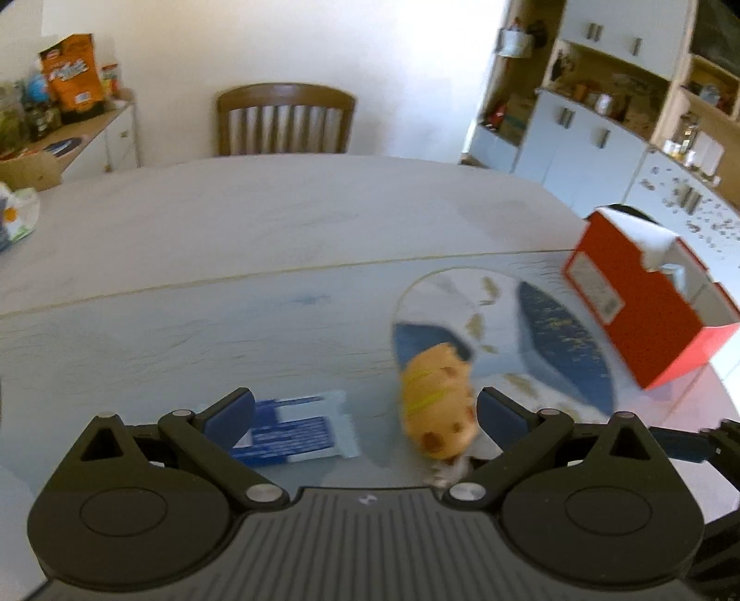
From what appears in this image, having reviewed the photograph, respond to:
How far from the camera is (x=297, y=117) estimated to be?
1.04m

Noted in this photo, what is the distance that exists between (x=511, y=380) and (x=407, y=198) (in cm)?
31.3

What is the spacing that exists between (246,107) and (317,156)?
1.961ft

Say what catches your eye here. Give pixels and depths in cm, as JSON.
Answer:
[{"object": "blue-and-white packet", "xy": [296, 430], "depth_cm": 20.3}, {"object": "toy", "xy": [438, 407], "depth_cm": 19.7}]

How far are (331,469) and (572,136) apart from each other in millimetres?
2605

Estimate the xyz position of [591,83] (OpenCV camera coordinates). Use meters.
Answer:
(1.731, -1.738, 1.826)

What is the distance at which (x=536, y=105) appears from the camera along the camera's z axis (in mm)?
2104

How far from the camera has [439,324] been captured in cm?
31.5

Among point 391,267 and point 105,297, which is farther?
point 391,267

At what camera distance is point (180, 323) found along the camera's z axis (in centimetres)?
26.2

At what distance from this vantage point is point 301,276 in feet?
1.08

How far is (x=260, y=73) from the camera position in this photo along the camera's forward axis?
893mm

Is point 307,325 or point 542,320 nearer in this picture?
point 307,325

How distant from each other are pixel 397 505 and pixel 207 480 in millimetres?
43

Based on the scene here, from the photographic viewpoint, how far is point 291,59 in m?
0.89

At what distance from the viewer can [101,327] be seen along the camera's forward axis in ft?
0.79

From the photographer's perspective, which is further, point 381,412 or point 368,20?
point 368,20

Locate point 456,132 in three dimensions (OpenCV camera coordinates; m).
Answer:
(0.376, -0.742, 1.294)
